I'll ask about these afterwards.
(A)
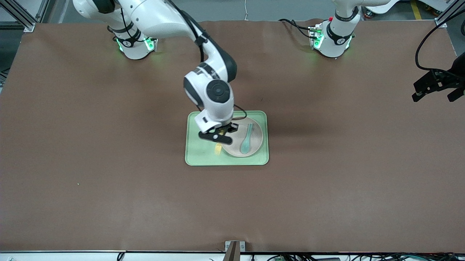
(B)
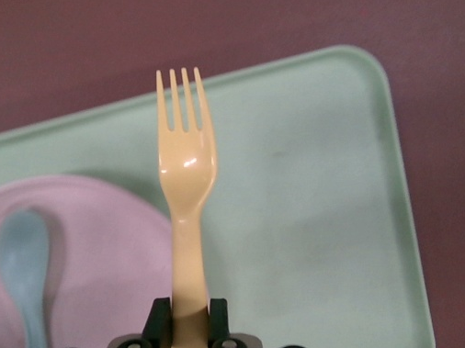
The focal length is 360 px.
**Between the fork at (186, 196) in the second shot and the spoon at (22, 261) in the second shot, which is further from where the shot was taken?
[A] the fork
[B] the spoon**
[B]

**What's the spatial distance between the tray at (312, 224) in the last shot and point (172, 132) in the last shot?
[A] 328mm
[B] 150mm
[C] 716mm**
[B]

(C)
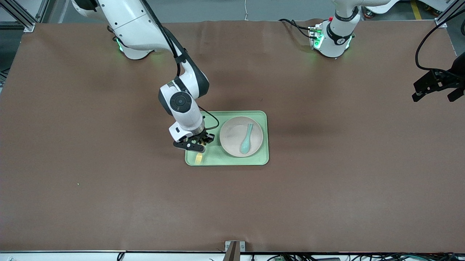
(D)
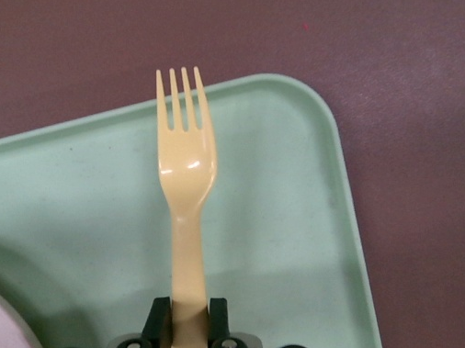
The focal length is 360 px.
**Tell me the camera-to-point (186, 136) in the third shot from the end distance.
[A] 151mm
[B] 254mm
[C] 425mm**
[A]

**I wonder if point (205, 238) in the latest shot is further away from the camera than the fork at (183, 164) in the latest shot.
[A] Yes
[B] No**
[A]

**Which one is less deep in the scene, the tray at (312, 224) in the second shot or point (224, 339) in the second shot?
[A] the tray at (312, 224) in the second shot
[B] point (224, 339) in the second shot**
[B]

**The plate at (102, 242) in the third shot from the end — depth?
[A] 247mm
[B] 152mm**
[A]

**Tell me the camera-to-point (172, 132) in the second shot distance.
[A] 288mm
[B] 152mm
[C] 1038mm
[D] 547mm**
[B]

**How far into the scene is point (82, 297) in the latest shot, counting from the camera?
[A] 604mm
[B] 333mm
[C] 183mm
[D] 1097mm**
[C]

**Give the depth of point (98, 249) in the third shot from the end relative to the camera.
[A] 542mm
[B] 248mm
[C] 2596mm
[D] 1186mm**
[B]

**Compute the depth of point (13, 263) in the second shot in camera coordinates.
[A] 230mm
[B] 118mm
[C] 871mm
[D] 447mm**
[A]

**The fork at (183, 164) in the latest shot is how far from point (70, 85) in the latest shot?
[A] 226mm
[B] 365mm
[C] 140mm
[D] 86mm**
[D]

